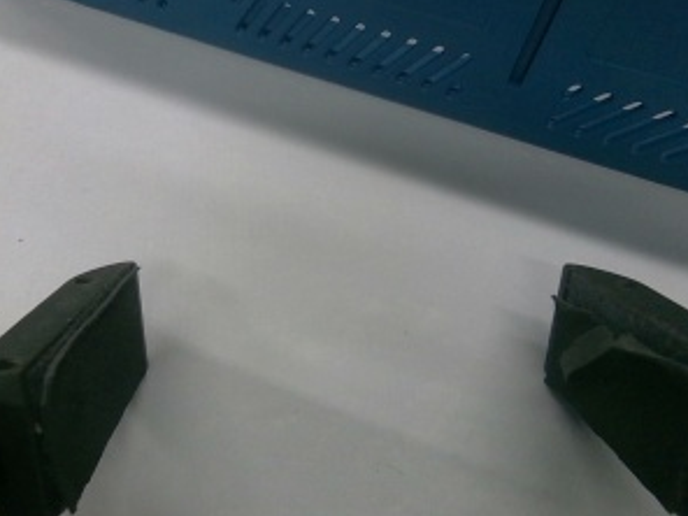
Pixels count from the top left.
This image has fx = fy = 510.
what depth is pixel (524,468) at 98 millimetres.
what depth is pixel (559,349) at 91 millimetres.
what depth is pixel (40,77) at 131 millimetres.
